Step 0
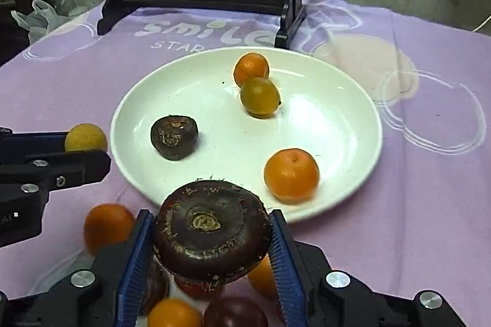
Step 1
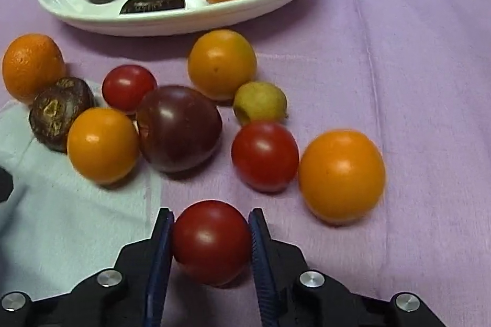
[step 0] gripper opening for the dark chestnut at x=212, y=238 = 1.6 inches
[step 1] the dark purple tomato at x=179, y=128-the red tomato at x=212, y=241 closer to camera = the red tomato
